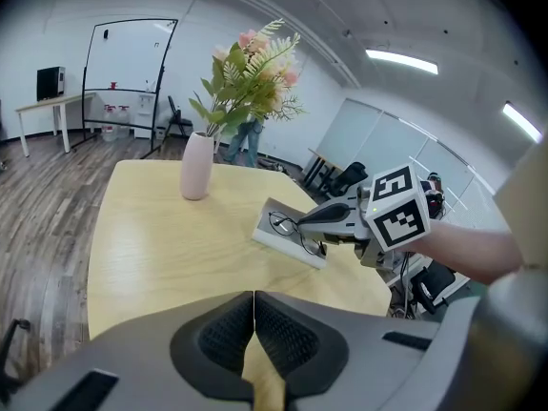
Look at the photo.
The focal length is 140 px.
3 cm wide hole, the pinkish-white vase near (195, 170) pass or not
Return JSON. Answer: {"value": false}
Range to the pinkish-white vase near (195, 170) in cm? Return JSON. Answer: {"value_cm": 24.2}
